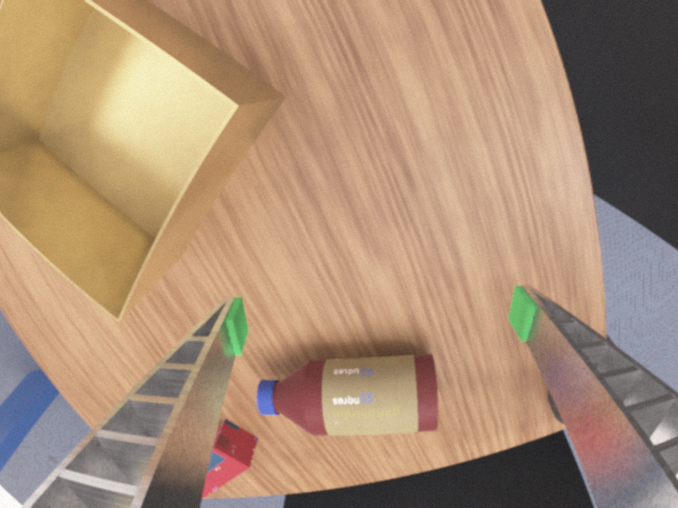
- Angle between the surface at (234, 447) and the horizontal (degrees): 90
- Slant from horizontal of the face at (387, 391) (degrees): 51
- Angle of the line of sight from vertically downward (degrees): 25
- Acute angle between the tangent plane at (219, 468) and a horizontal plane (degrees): 0
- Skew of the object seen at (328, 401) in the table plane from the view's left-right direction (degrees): 7
